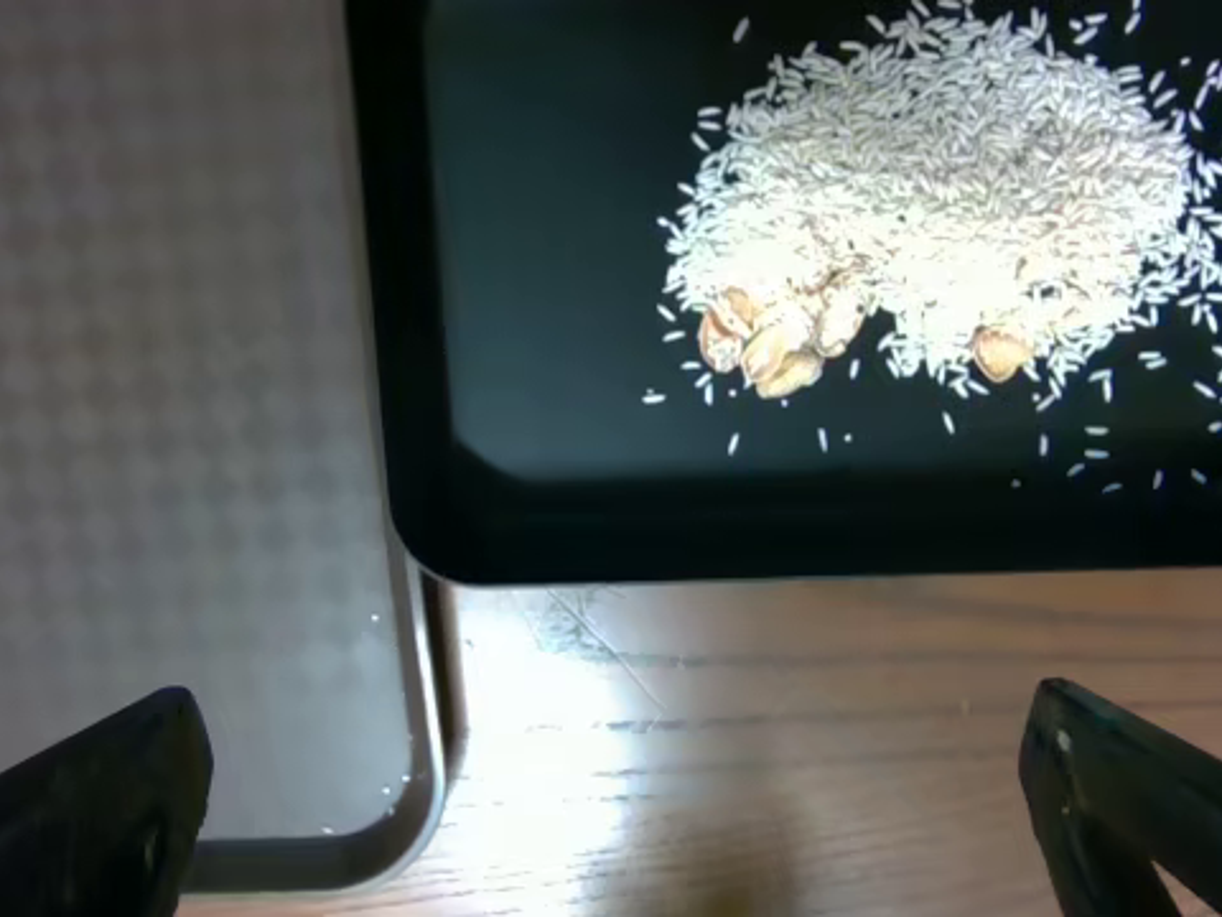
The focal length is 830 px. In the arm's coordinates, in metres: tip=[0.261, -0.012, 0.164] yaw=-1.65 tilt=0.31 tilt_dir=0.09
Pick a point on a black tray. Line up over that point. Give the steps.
Black tray: at (556, 508)
Where the gripper would land: (631, 494)
Error right in the picture ~ -0.025 m
Error up in the picture ~ -0.005 m
Picture right, in the arm's axes = (cos(yaw), sin(yaw)) = (cos(-1.65), sin(-1.65)) = (-0.079, -0.997)
Picture up, in the arm's axes = (-sin(yaw), cos(yaw)) = (0.997, -0.079)
Move = error right * picture right + error up * picture up = -0.025 * (-0.079, -0.997) + (-0.005) * (0.997, -0.079) = (-0.003, 0.025) m
Target = tip + move = (0.261, -0.012) + (-0.003, 0.025) = (0.258, 0.013) m
Length of the move = sqrt((-0.003)**2 + 0.025**2) = 0.025 m
Lined up already (within 0.02 m)? 0.025 >= 0.02, so no
